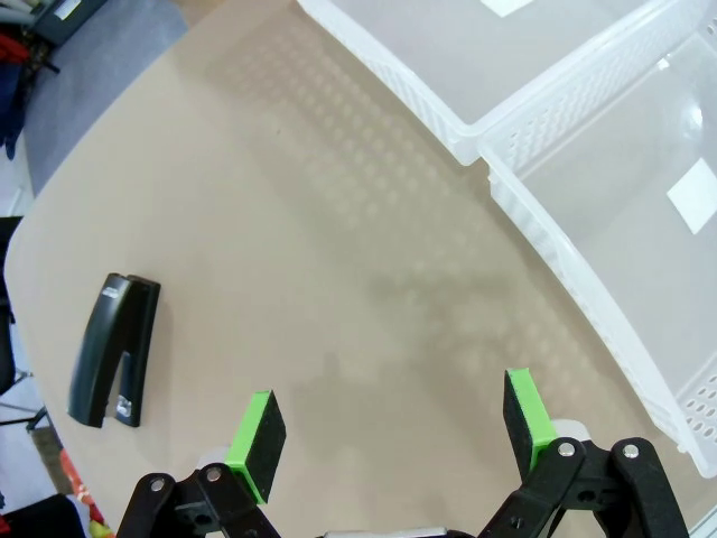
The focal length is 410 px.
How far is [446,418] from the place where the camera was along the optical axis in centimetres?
23.6

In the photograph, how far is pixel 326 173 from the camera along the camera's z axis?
0.879ft

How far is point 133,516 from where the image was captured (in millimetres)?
75

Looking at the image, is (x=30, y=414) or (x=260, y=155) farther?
(x=30, y=414)

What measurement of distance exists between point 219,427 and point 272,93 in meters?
0.251

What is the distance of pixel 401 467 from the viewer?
0.238 meters

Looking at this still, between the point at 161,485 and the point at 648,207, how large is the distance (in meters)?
0.292

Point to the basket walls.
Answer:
(560, 270)

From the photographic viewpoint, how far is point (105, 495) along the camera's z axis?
28.5cm

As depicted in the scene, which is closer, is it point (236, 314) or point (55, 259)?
point (236, 314)

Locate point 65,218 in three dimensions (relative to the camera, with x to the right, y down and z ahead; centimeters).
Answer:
(-28.9, -5.6, 32.3)

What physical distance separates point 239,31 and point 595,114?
293 millimetres

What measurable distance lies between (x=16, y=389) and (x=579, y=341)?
7.521ft

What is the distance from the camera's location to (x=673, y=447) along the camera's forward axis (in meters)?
0.198

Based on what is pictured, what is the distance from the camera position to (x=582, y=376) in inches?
8.68

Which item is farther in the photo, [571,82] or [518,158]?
[518,158]

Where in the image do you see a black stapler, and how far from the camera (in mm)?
(113, 351), 247 mm

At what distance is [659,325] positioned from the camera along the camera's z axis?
0.210 meters

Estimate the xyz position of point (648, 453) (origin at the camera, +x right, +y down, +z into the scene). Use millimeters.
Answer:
(74, 46, 78)
